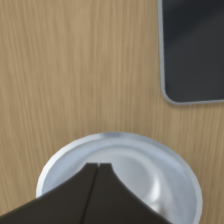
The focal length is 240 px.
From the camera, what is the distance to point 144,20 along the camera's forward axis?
0.412 ft

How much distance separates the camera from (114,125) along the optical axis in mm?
149

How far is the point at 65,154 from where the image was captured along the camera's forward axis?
0.134 metres

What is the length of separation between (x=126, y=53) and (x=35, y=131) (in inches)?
3.06

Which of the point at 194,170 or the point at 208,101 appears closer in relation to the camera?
the point at 208,101

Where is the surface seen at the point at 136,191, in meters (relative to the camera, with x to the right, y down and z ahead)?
(0.017, 0.054, 0.160)

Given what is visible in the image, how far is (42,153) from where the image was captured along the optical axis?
16.1 cm

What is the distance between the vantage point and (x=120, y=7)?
0.124 meters

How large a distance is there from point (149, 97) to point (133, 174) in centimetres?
5.3

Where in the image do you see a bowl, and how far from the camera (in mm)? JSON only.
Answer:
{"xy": [135, 170], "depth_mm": 155}

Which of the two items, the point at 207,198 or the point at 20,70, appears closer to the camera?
the point at 20,70

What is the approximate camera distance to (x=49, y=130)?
0.154 meters

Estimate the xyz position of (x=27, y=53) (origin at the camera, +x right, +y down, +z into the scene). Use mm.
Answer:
(-49, -34, 138)

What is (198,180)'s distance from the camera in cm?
15.8

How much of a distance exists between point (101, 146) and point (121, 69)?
0.160ft

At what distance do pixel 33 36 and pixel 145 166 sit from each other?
104 millimetres

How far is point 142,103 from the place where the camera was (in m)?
0.142
